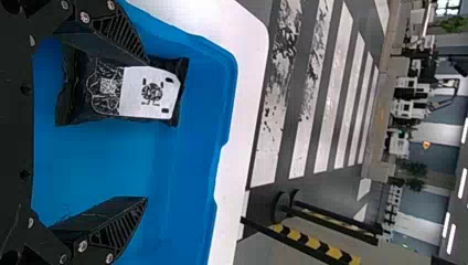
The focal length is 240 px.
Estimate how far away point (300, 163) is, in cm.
273.1
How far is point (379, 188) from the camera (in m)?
8.76
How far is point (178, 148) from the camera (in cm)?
33.9
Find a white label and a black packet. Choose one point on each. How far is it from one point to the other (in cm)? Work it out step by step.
White label: at (150, 85), depth ≈ 25.2 cm
Black packet: at (82, 107), depth ≈ 21.7 cm
Difference across the image ≈ 5.7 cm
Depth difference = 25.2 - 21.7 = 3.5 cm
Distance = √(difference across the image² + depth difference²) = √(5.7² + 3.5²) = 6.7 cm
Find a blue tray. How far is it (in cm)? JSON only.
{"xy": [104, 159], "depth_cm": 27.3}
